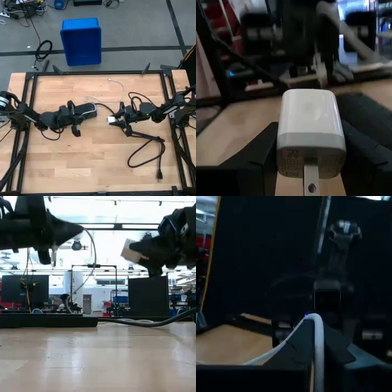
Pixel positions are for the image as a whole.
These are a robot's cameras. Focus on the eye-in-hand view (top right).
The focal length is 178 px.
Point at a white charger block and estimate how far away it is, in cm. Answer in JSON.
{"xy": [307, 131], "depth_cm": 8.2}
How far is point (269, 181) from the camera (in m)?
0.070
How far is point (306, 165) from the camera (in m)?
0.081
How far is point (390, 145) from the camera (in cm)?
25.4
